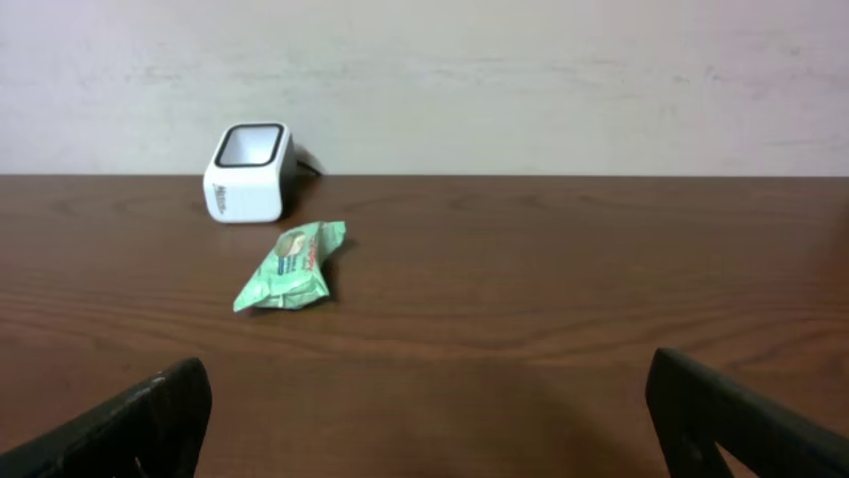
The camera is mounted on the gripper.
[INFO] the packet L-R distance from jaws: Left by 11.2 cm.
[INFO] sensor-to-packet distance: 35.5 cm.
